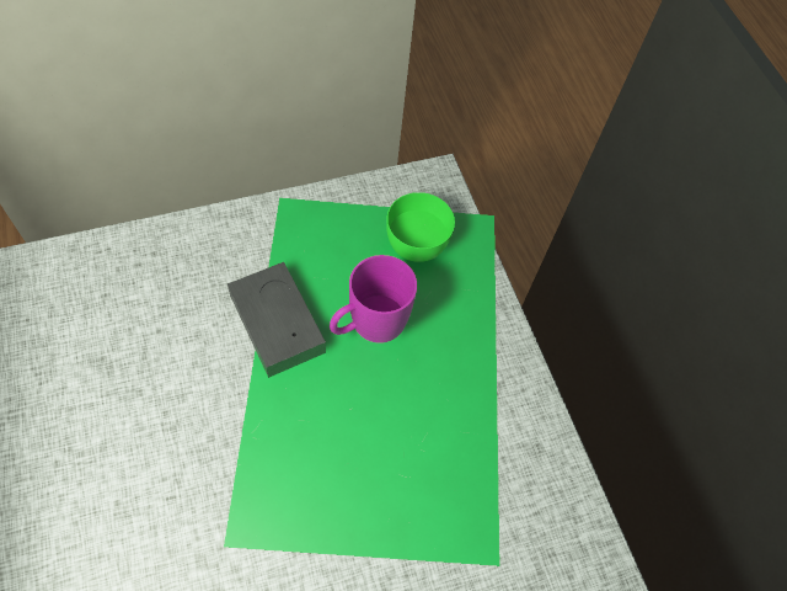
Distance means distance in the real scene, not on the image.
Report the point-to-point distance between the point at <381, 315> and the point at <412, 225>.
about 0.22 m
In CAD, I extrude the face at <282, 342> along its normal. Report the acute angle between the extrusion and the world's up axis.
about 0°
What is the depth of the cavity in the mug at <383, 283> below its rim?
about 0.09 m
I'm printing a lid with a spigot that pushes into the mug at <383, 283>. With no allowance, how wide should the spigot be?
about 0.08 m
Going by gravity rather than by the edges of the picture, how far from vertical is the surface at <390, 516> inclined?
about 90°
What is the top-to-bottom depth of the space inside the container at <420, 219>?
about 0.04 m
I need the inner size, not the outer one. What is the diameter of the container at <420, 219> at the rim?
about 0.10 m
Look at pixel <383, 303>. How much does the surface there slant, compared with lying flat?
about 2°
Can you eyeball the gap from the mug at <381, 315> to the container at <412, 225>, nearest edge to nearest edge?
about 0.06 m
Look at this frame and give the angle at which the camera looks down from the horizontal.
about 61°
